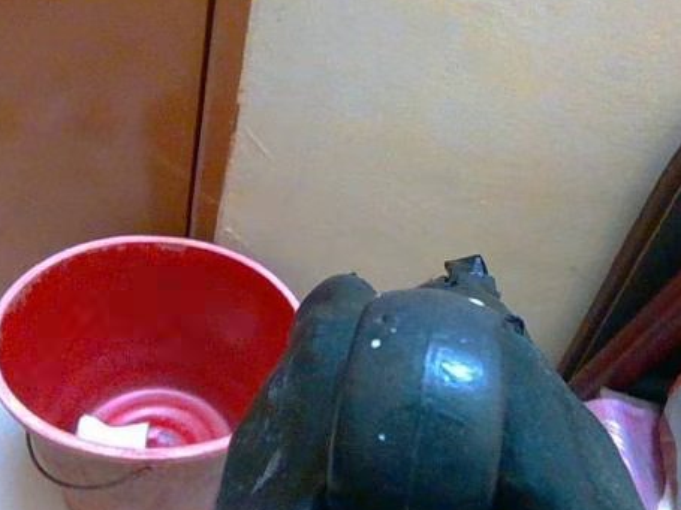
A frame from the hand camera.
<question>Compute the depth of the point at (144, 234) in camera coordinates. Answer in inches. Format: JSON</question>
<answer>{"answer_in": 29.7}</answer>
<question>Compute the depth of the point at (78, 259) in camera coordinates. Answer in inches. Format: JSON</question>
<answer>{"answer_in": 26.2}</answer>
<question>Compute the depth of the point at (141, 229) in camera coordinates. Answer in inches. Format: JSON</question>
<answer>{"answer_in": 29.5}</answer>
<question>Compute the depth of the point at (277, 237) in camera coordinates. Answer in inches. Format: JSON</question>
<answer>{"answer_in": 28.7}</answer>
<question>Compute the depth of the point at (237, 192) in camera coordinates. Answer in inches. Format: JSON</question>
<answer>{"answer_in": 27.3}</answer>
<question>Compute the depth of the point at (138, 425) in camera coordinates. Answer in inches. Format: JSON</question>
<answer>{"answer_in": 30.2}</answer>
